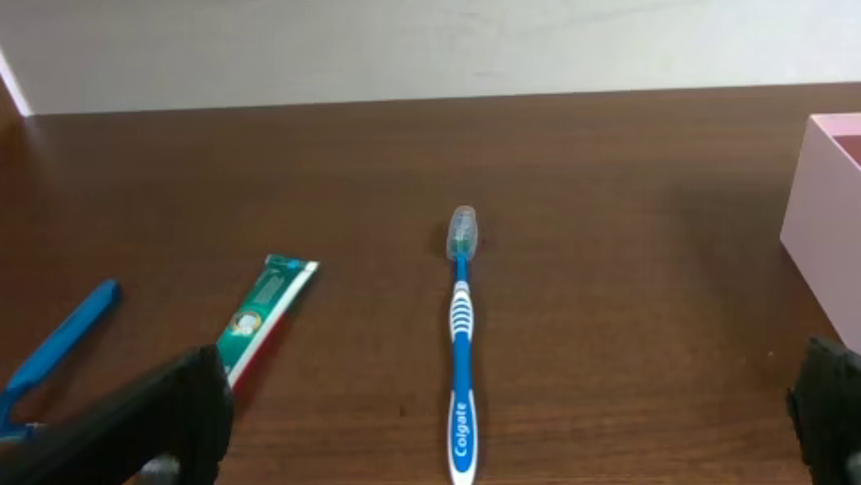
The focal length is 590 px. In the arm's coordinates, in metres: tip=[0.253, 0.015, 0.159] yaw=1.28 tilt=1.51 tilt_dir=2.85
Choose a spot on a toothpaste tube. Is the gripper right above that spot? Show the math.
Toothpaste tube: pixel (263, 312)
Going straight down, the gripper lands: below the picture
Offset right in the picture: about -0.151 m
Offset up in the picture: about 0.182 m
Picture right, in the arm's axes = (cos(yaw), sin(yaw)) = (cos(1.28), sin(1.28)) = (0.287, 0.958)
Picture up, in the arm's axes = (-sin(yaw), cos(yaw)) = (-0.958, 0.287)
Move = offset right * picture right + offset up * picture up = -0.151 * (0.287, 0.958) + 0.182 * (-0.958, 0.287) = (-0.218, -0.092) m
New position = tip + move = (0.253, 0.015) + (-0.218, -0.092) = (0.035, -0.077) m
Distance to move = sqrt((-0.218)^2 + (-0.092)^2) = 0.237 m
Lined up (within 0.02 m)? 0.237 >= 0.02, so no
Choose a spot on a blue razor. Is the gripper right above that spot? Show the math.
Blue razor: pixel (44, 365)
Going straight down, the gripper lands: below the picture
Offset right in the picture: about -0.258 m
Offset up in the picture: about 0.149 m
Picture right, in the arm's axes = (cos(yaw), sin(yaw)) = (cos(1.28), sin(1.28)) = (0.287, 0.958)
Picture up, in the arm's axes = (-sin(yaw), cos(yaw)) = (-0.958, 0.287)
Move = offset right * picture right + offset up * picture up = -0.258 * (0.287, 0.958) + 0.149 * (-0.958, 0.287) = (-0.217, -0.204) m
New position = tip + move = (0.253, 0.015) + (-0.217, -0.204) = (0.036, -0.189) m
Distance to move = sqrt((-0.217)^2 + (-0.204)^2) = 0.298 m
Lined up (within 0.02 m)? 0.298 >= 0.02, so no
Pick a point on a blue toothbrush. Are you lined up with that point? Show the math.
Blue toothbrush: pixel (462, 350)
Going straight down, the gripper lands: below the picture
Offset right in the picture: about -0.034 m
Offset up in the picture: about 0.156 m
Picture right, in the arm's axes = (cos(yaw), sin(yaw)) = (cos(1.28), sin(1.28)) = (0.287, 0.958)
Picture up, in the arm's axes = (-sin(yaw), cos(yaw)) = (-0.958, 0.287)
Move = offset right * picture right + offset up * picture up = -0.034 * (0.287, 0.958) + 0.156 * (-0.958, 0.287) = (-0.159, 0.012) m
New position = tip + move = (0.253, 0.015) + (-0.159, 0.012) = (0.094, 0.027) m
Distance to move = sqrt((-0.159)^2 + 0.012^2) = 0.159 m
Lined up (within 0.02 m)? 0.159 >= 0.02, so no
